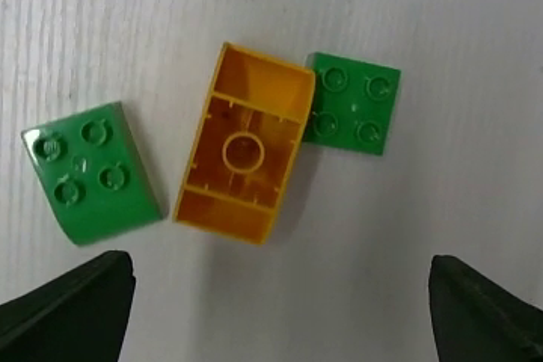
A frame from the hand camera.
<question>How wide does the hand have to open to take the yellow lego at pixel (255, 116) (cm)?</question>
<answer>3.1 cm</answer>
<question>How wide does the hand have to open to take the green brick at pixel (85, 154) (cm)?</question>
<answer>3.2 cm</answer>
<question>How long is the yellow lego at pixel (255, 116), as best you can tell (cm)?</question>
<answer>6.0 cm</answer>
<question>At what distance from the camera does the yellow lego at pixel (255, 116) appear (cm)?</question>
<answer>18.8 cm</answer>
